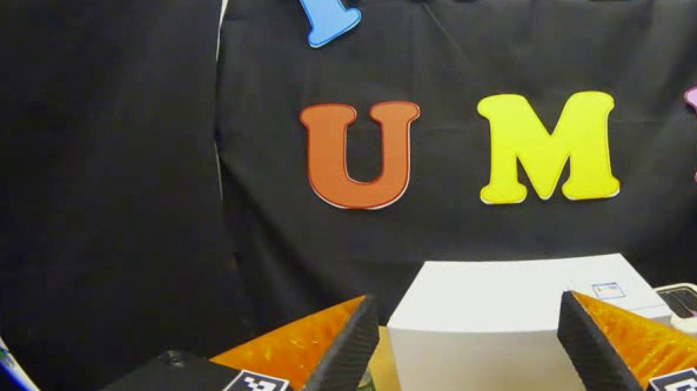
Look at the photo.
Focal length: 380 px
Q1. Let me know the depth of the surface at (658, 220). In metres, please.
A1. 0.660 metres

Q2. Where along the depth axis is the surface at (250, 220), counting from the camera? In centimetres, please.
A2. 102.8 centimetres

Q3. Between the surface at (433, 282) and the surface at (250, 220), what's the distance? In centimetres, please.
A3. 59.5 centimetres

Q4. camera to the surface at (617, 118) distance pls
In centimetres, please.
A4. 69.5 centimetres

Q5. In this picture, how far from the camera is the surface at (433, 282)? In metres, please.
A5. 0.602 metres

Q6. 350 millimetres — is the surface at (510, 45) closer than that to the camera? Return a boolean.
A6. False

